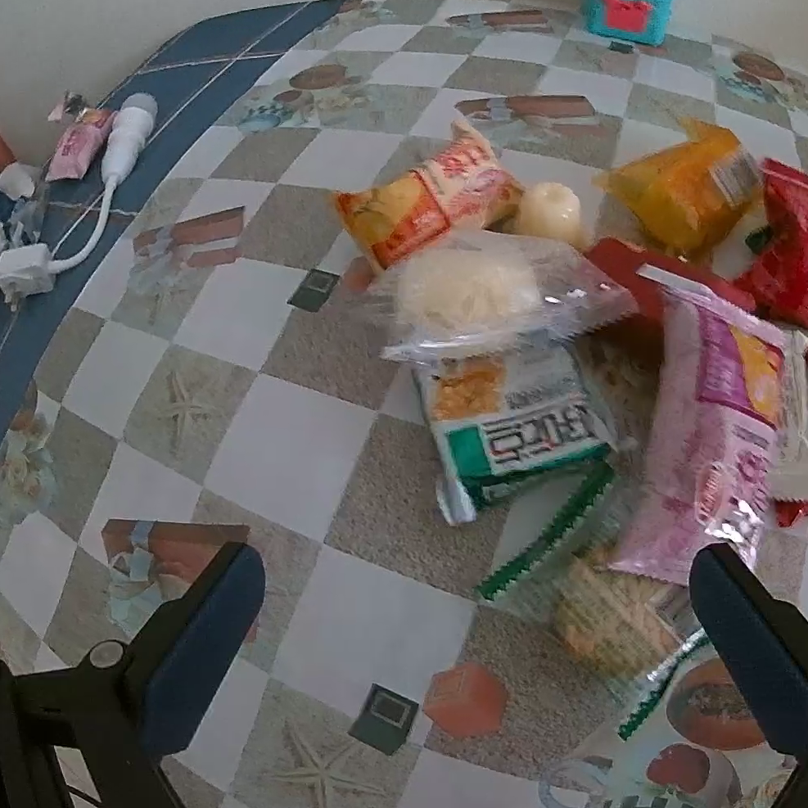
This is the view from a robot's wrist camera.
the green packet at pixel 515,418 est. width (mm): 65
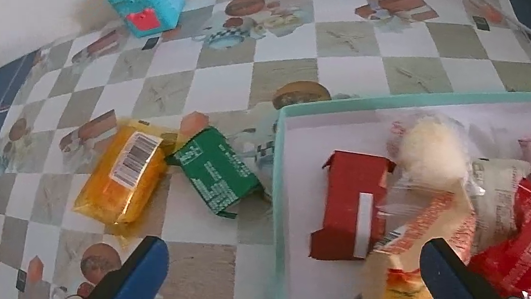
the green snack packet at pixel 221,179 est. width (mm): 41
